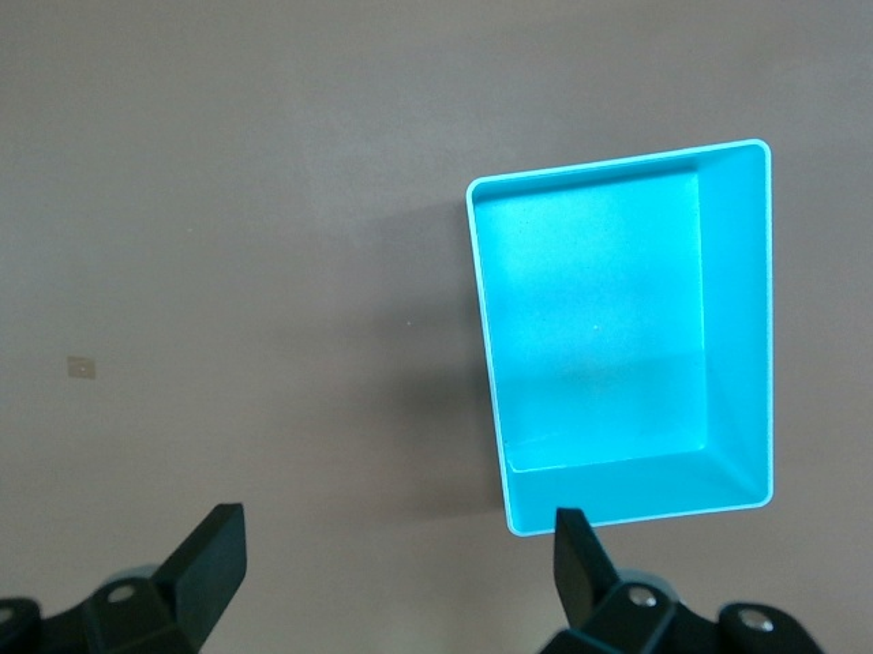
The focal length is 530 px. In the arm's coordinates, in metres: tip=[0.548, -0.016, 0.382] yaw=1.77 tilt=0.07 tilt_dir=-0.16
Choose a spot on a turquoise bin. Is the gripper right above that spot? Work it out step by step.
Turquoise bin: pixel (625, 269)
Going straight down, the gripper lands at: (434, 321)
Gap right in the picture ≈ 0.192 m
Gap up in the picture ≈ 0.052 m
Picture right, in the arm's axes = (cos(yaw), sin(yaw)) = (cos(1.77), sin(1.77)) = (-0.198, 0.980)
Picture up, in the arm's axes = (-sin(yaw), cos(yaw)) = (-0.980, -0.198)
Move = gap right × picture right + gap up × picture up = 0.192 × (-0.198, 0.980) + 0.052 × (-0.980, -0.198) = (-0.089, 0.178) m
Goal = tip + move = (0.548, -0.016) + (-0.089, 0.178) = (0.459, 0.162) m
Distance to move = √((-0.089)² + 0.178²) = 0.199 m
Lined up (within 0.02 m)? 0.199 ≥ 0.02, so no
